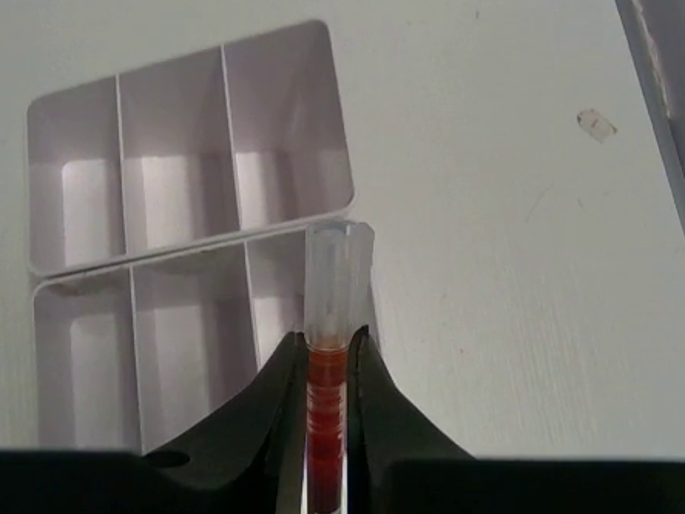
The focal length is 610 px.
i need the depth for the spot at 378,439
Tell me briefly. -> Looking through the camera, the spot at 378,439 is about 0.083 meters away.
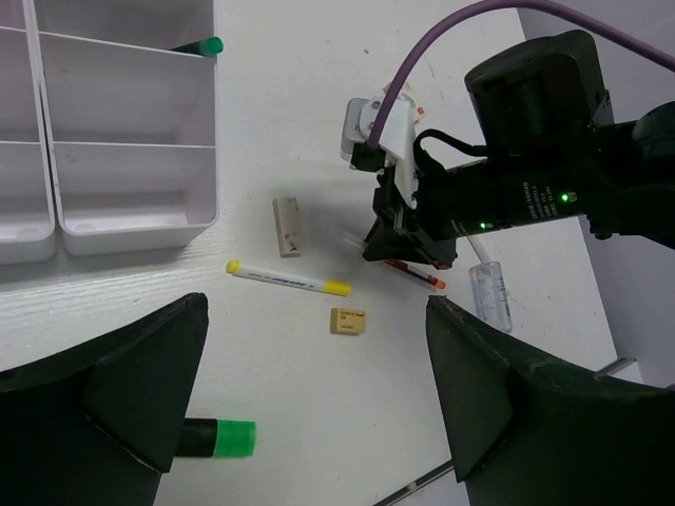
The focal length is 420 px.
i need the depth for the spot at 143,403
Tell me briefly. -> Looking through the camera, the spot at 143,403 is about 0.101 meters away.
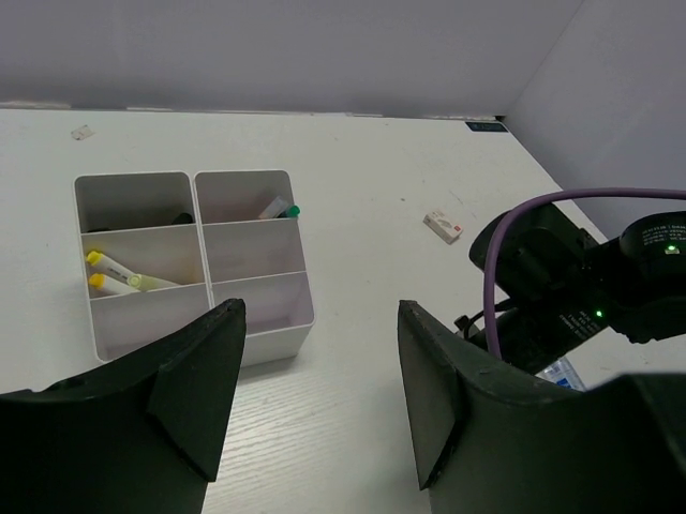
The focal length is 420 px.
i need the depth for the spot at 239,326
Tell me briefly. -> Looking through the camera, the spot at 239,326 is about 0.140 meters away.
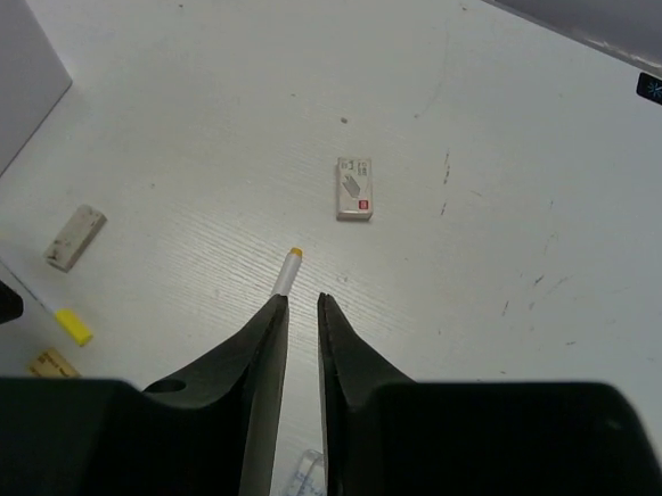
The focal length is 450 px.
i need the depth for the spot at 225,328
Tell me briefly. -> Looking through the camera, the spot at 225,328 is about 0.359 meters away.
